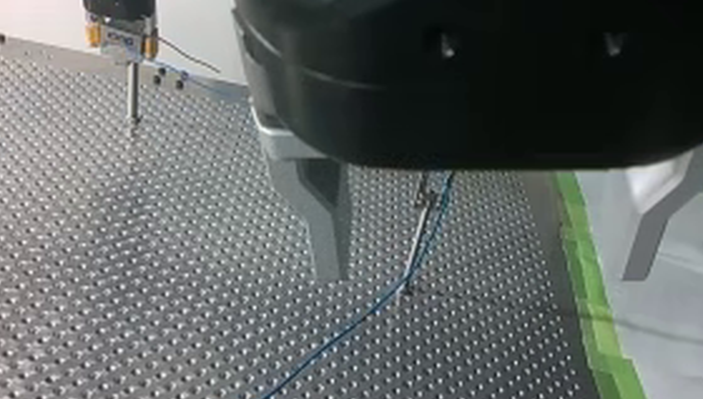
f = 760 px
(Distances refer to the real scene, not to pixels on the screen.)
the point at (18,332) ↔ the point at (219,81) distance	539 mm.
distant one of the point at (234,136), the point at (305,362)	The point at (234,136).
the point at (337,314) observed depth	745 mm.
